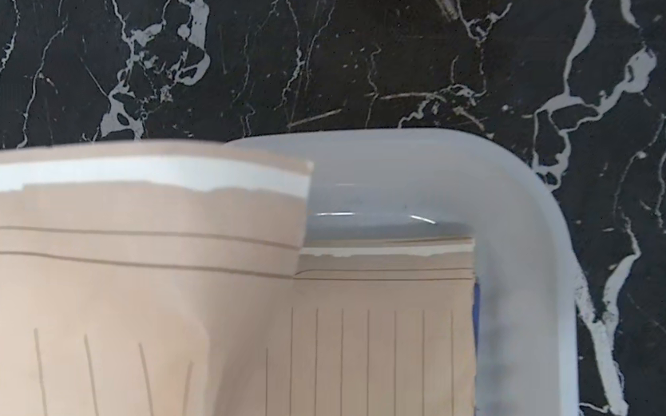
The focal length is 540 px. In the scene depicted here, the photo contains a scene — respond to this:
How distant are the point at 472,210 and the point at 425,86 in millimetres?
74

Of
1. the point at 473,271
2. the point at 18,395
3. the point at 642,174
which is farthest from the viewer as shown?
the point at 642,174

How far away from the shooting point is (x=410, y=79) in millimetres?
312

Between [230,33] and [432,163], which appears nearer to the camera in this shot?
[432,163]

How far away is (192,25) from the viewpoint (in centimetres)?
31.9

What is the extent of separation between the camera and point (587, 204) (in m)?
0.298

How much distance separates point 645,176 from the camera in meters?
0.302

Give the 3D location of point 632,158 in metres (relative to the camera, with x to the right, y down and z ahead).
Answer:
(0.131, -0.018, 0.304)

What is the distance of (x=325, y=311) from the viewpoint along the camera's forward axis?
0.270 m

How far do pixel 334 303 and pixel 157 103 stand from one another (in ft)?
0.485

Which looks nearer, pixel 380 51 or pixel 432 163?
pixel 432 163

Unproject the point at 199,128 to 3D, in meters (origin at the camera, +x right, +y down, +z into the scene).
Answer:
(-0.077, -0.042, 0.304)

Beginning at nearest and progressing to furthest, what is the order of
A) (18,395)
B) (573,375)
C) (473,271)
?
(18,395), (573,375), (473,271)

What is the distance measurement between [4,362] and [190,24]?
0.840 feet

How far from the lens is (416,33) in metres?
0.318

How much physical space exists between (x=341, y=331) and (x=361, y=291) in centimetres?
2.1

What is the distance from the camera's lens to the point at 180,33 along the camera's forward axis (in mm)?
318

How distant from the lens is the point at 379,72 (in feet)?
1.026

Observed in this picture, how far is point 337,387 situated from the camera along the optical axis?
26.2 centimetres

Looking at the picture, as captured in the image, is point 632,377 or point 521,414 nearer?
point 521,414

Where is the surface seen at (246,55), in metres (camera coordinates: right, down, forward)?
(-0.052, -0.079, 0.315)

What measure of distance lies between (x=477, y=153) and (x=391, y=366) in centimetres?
9.6

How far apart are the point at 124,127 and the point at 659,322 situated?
279 mm
